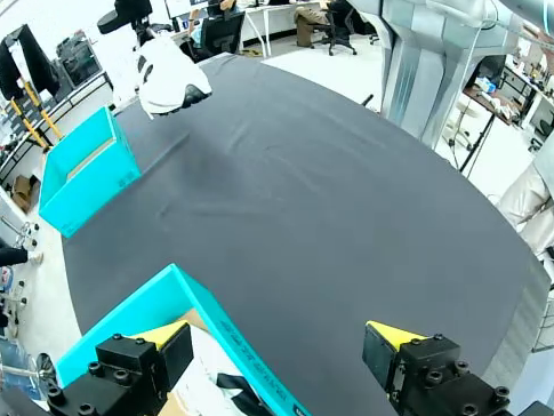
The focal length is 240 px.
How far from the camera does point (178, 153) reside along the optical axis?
0.62 metres

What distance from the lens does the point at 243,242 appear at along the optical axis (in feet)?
1.47

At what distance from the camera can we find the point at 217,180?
1.797 ft

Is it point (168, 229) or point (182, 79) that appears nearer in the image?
point (182, 79)

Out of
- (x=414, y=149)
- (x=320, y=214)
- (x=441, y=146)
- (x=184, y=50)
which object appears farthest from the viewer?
(x=184, y=50)

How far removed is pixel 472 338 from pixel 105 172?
901 mm

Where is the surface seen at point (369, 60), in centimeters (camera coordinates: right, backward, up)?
(125.0, -271.0, 208.6)

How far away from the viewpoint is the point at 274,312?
37.1 centimetres

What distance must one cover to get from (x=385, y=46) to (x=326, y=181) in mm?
749

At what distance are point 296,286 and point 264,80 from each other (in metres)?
0.76

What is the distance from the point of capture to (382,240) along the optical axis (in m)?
0.43

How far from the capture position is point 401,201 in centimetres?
47.4

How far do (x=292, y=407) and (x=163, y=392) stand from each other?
0.25 m

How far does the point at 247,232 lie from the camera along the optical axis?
46.1 centimetres

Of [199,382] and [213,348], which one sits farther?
[213,348]

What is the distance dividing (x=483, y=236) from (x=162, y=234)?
0.73 m

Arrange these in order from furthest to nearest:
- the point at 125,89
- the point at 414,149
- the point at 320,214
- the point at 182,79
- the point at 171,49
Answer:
the point at 125,89 > the point at 414,149 > the point at 320,214 > the point at 171,49 > the point at 182,79

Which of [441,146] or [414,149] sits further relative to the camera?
[441,146]

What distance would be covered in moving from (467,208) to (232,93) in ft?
2.67

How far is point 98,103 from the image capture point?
2.30m

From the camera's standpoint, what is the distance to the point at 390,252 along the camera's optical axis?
16.25 inches

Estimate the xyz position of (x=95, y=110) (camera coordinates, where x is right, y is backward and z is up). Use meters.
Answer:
(-2.381, -2.334, 1.377)

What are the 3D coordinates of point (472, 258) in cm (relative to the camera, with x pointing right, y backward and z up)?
(41.7, -38.2, -9.5)
